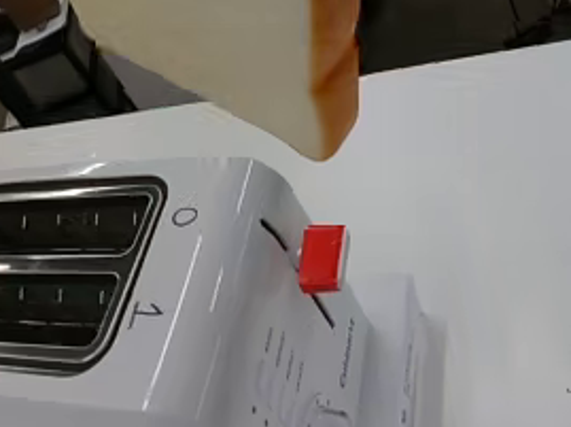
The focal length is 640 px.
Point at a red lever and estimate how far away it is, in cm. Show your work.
Pixel: (321, 260)
Edges: (299, 257), (342, 260)
Size in pixels = √((342 − 299)² + (260 − 257)²) = 43 px
True size ≈ 2.1 cm
Distance = focal length × true size / size in pixels = 640 × 2.1 / 43 = 31.3 cm
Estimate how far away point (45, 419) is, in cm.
27.8
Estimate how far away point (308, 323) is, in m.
0.336
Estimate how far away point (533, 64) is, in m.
0.598
